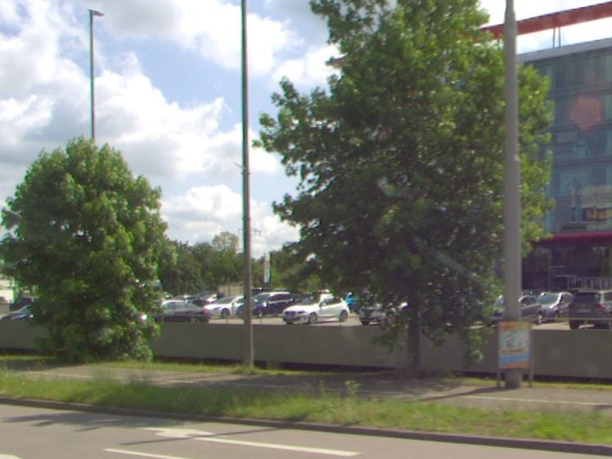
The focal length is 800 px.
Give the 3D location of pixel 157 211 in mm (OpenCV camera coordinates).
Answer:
(-4665, -487, 28045)

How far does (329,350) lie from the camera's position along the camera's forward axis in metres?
27.6

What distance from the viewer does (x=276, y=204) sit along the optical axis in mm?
18924

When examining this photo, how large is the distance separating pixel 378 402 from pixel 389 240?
21.5 ft

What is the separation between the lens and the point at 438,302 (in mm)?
16993

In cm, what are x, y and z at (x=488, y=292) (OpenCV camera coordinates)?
(409, 132, 1772)

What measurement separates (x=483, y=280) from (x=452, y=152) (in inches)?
147

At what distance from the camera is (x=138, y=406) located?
1519 cm

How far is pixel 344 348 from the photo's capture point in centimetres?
2712

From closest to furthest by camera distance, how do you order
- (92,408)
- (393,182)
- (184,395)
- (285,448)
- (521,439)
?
(521,439) → (285,448) → (184,395) → (92,408) → (393,182)

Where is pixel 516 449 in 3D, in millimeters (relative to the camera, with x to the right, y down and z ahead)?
(2588, 2615, 9527)

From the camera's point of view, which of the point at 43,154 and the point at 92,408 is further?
the point at 43,154

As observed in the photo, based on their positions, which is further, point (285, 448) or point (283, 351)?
point (283, 351)

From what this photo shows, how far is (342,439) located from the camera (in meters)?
10.9

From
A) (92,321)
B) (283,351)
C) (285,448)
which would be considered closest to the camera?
(285,448)

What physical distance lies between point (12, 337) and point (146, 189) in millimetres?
17422

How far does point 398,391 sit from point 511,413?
4.34 metres

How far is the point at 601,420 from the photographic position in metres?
9.93

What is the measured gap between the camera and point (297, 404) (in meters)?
13.2

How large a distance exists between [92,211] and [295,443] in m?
16.7

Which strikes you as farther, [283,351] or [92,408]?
[283,351]

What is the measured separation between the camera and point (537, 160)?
59.9 ft

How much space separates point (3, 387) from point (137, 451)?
9280 mm
